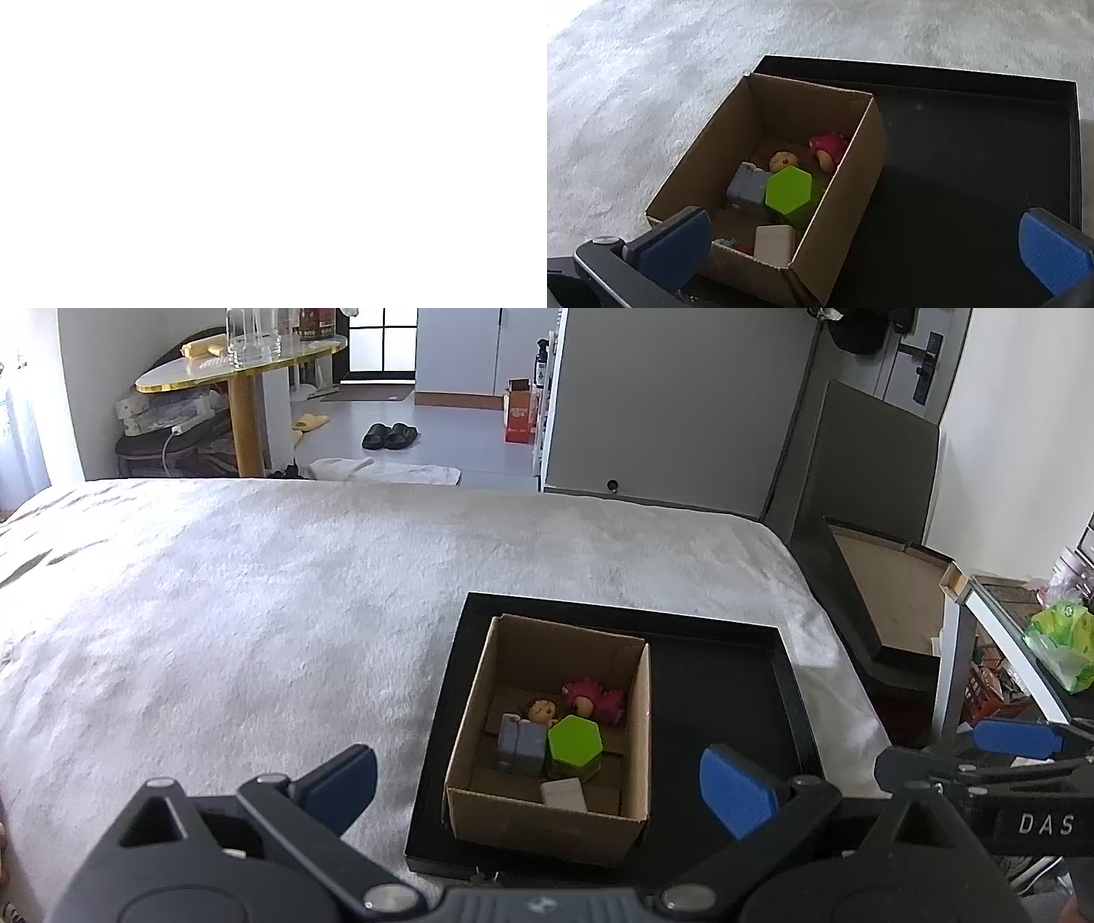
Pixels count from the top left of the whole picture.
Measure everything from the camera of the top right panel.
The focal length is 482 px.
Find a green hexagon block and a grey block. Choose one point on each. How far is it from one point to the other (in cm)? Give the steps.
Green hexagon block: pixel (788, 190), depth ≈ 42.9 cm
Grey block: pixel (748, 185), depth ≈ 44.9 cm
Difference across the image ≈ 4.2 cm
Depth difference = 44.9 − 42.9 = 2.0 cm
Straight-line distance = √(difference across the image² + depth difference²) = √(4.2² + 2.0²) = 4.7 cm
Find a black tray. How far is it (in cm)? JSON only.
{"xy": [979, 159], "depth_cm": 50.1}
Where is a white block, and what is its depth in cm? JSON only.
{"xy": [773, 242], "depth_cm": 41.6}
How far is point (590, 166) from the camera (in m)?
0.553
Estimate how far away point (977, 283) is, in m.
0.395
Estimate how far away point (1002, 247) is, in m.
0.418
